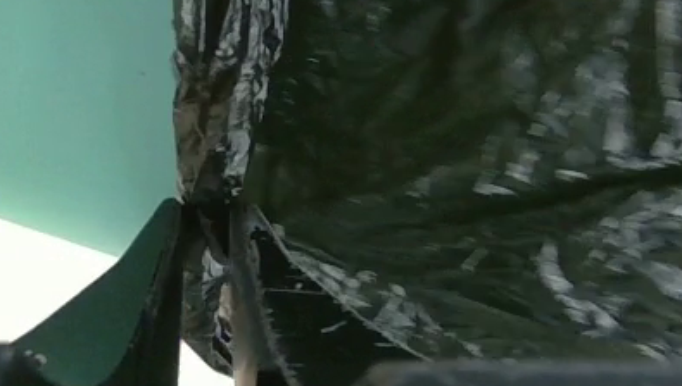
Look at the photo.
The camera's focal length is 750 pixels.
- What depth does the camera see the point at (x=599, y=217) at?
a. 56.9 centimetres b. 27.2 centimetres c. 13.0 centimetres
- c
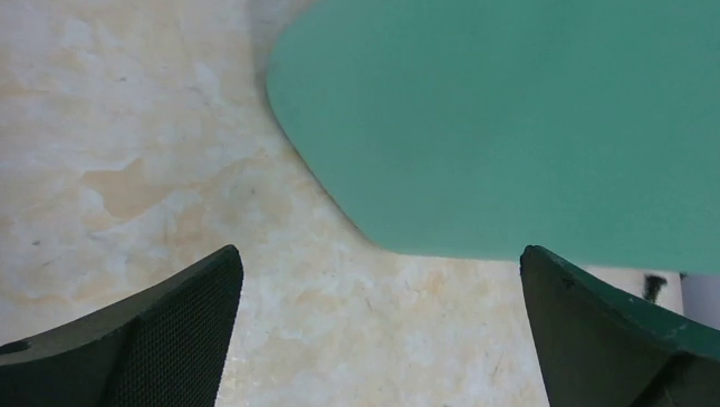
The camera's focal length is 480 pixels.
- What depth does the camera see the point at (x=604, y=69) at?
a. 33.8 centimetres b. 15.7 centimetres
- b
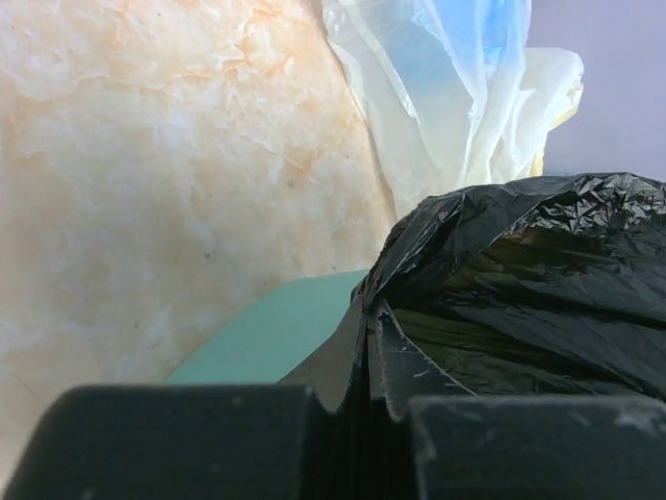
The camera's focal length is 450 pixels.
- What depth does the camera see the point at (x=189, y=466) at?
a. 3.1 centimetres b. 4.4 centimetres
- a
